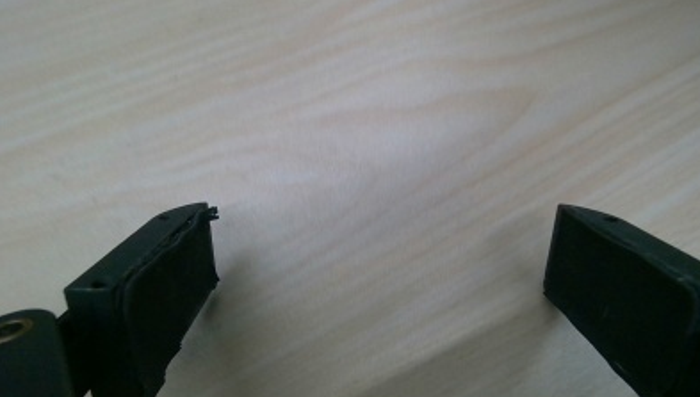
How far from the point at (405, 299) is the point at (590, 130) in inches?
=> 3.1 in
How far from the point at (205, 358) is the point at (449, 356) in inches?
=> 2.4 in
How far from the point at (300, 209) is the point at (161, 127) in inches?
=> 2.1 in
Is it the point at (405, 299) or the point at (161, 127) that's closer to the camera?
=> the point at (405, 299)
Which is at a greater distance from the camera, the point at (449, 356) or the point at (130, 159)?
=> the point at (130, 159)
